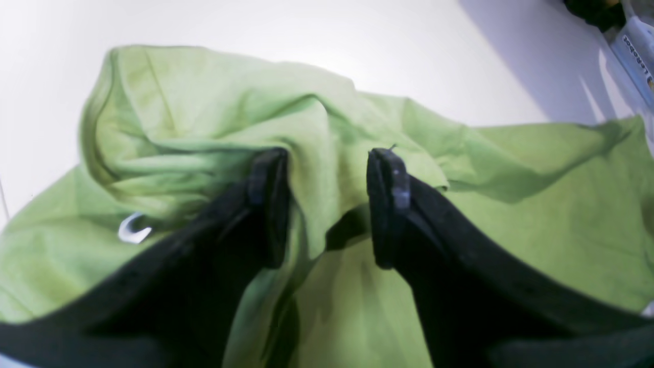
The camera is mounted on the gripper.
Can you tell if pixel (112, 305) is more than 7 cm away from the camera?
no

Give the depth of pixel (96, 353) relative to the camera. No need to be exact.
around 4 cm

